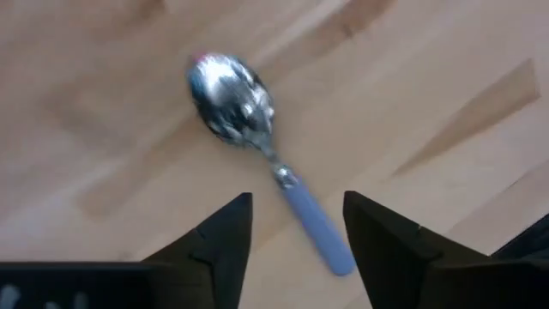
<question>What is the separation between the fingertips and the purple-blue handle?</question>
<answer>Roughly 7.4 cm</answer>
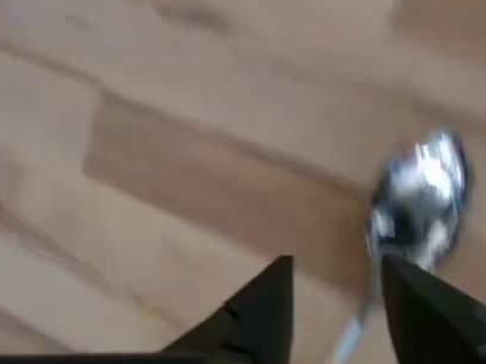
<question>What is the separation between the fingertips and the silver bowl @ x=422, y=202?</question>
<answer>Roughly 5.7 cm</answer>
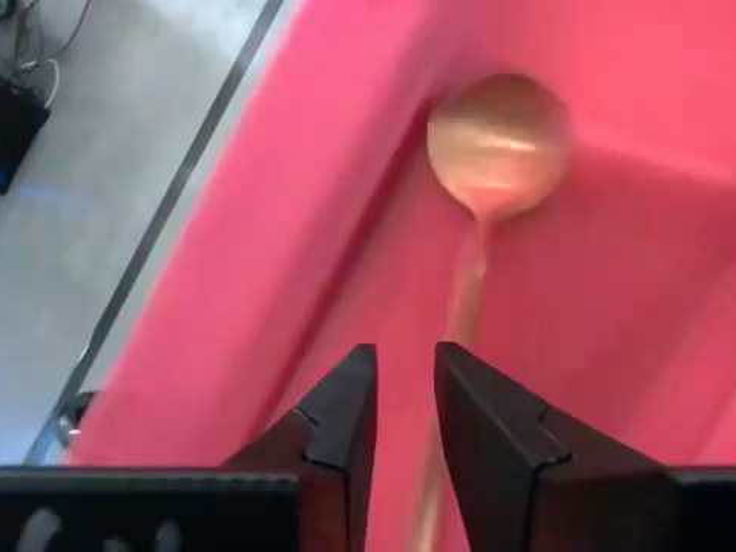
<question>What is the separation between the fingertips and the spoon @ x=489, y=169?</question>
<answer>Roughly 7.1 cm</answer>
